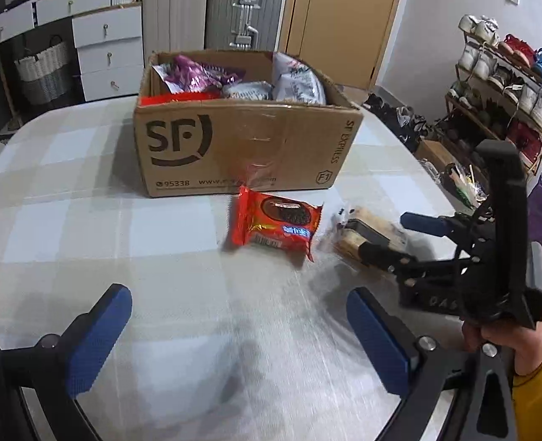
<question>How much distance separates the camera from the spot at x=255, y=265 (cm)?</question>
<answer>20.4 cm, roughly.</answer>
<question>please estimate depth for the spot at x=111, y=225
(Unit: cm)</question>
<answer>19.8 cm, roughly.</answer>
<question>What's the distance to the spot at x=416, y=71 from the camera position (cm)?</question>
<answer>It's 192.5 cm away.</answer>
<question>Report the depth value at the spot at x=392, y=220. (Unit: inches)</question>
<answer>Depth: 10.8 in.</answer>
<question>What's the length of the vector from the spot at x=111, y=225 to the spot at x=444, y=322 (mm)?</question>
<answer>~334 mm</answer>
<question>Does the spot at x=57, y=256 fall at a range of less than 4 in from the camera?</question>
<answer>nope</answer>
